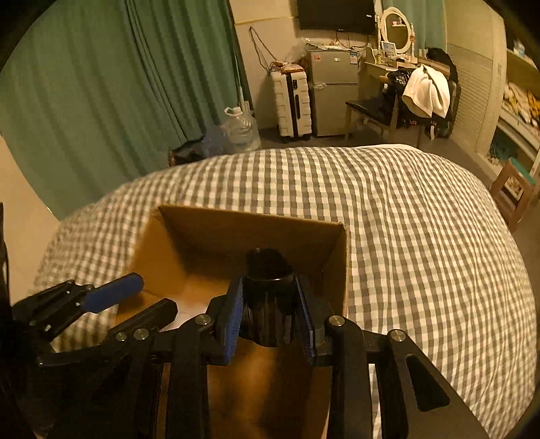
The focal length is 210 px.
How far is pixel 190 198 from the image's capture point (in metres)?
0.302

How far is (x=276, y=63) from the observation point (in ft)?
4.564

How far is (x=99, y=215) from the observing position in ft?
0.975

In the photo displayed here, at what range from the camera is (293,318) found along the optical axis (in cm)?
10.6

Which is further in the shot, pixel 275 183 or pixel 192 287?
pixel 275 183

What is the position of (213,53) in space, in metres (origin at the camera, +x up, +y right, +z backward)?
(1.625, -0.524, -1.393)

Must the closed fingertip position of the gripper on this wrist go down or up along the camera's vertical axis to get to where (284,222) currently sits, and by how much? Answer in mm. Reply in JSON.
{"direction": "up", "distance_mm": 40}

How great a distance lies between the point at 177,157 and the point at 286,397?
6.872 ft

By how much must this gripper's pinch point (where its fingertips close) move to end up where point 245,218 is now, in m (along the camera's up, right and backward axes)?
(0.044, -0.022, -0.050)

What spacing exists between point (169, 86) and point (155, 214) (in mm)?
2136

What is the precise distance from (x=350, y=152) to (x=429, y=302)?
0.321m

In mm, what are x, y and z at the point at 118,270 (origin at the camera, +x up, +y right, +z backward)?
(-69, -233, -256)

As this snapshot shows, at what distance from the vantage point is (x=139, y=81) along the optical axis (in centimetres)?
130.1

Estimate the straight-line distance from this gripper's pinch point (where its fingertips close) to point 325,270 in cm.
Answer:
10.8

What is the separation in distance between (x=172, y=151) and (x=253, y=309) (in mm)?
2202

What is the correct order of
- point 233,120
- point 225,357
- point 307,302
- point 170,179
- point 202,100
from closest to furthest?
point 225,357, point 307,302, point 170,179, point 233,120, point 202,100

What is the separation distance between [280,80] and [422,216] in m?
1.499

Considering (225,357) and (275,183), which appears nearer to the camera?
(225,357)

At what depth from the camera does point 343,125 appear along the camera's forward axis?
1654 mm

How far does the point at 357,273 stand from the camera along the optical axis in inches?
9.80

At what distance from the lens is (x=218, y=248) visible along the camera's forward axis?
0.239m

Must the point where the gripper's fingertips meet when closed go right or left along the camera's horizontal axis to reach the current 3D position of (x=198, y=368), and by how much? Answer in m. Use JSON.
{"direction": "left", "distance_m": 0.023}

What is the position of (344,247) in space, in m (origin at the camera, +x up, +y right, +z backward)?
(-0.017, 0.060, -0.160)

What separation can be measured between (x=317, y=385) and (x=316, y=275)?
5.08 inches

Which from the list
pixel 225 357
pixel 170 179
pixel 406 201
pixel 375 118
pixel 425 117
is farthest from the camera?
pixel 375 118

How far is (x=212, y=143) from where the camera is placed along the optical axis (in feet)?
5.298

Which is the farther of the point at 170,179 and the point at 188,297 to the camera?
the point at 170,179
